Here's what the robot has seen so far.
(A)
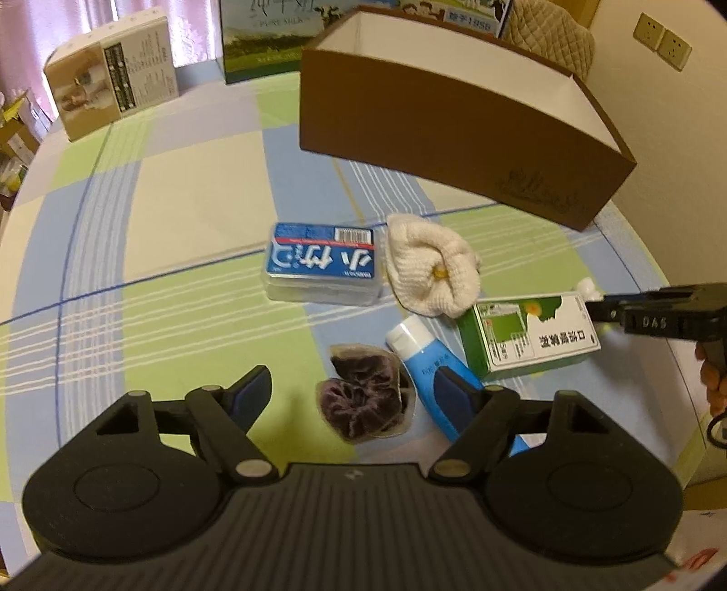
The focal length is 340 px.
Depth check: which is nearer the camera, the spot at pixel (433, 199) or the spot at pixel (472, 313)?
The spot at pixel (472, 313)
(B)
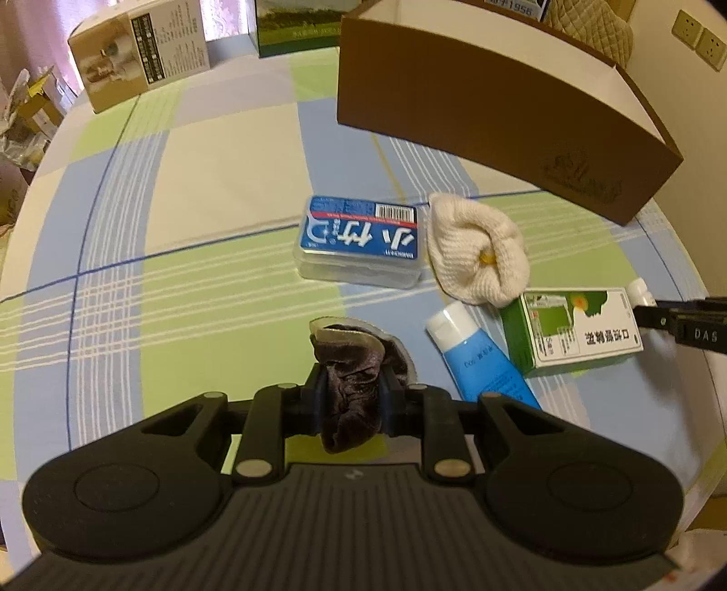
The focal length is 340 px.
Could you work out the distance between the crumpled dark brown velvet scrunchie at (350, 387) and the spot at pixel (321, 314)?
8.8 centimetres
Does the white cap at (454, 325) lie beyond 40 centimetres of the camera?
No
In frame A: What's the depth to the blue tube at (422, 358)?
21.1 centimetres
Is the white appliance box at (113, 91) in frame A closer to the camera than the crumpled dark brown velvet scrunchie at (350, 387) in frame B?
No
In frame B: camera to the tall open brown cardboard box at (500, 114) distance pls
24.7 centimetres
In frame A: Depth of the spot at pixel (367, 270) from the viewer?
23.5 centimetres
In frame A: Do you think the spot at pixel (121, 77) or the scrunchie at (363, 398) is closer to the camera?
The scrunchie at (363, 398)
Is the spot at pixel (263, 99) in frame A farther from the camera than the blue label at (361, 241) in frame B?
Yes
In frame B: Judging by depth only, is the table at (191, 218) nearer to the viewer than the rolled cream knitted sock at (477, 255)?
No
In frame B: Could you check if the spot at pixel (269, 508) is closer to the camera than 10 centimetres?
Yes
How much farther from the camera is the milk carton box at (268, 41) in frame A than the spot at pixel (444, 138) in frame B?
8.3 centimetres
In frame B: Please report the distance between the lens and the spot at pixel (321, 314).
22.2 centimetres
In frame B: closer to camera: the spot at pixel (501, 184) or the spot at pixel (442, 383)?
The spot at pixel (442, 383)
